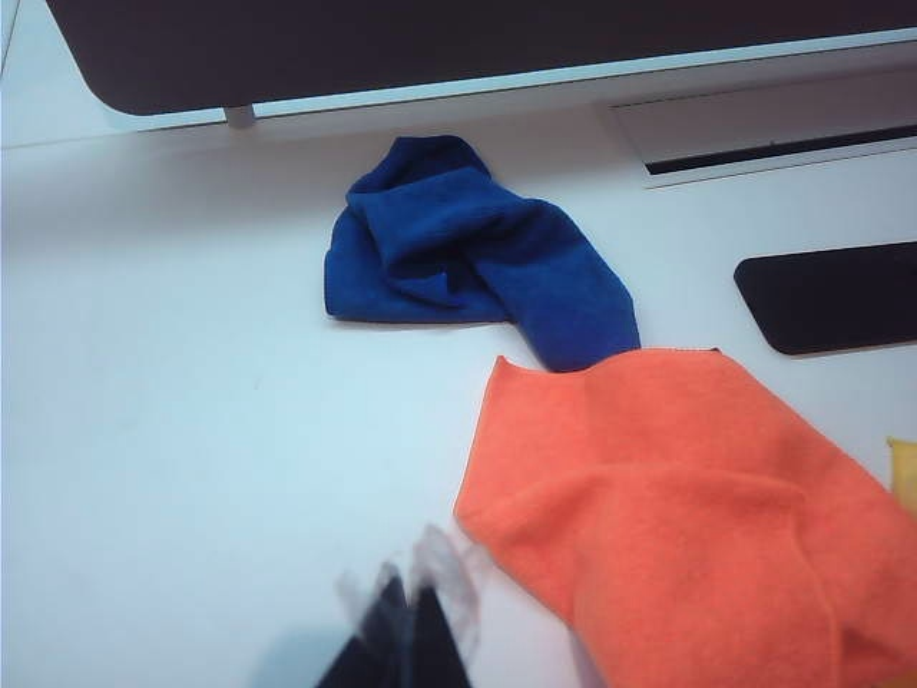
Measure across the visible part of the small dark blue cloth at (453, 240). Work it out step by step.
Actual span ≈ 20.2 cm
Edges: (341, 213), (619, 281)
Span in the image = sqrt((619 - 341)^2 + (281 - 213)^2) = 286 px
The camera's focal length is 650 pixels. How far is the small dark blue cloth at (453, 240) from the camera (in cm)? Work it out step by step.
Distance = focal length * actual span / span in the image = 650 * 20.2 / 286 = 45.9 cm
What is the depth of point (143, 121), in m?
0.550
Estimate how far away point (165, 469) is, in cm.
36.9
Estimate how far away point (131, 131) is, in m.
0.542
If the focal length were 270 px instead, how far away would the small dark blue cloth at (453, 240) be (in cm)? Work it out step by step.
Distance = focal length * actual span / span in the image = 270 * 20.2 / 286 = 19.1 cm
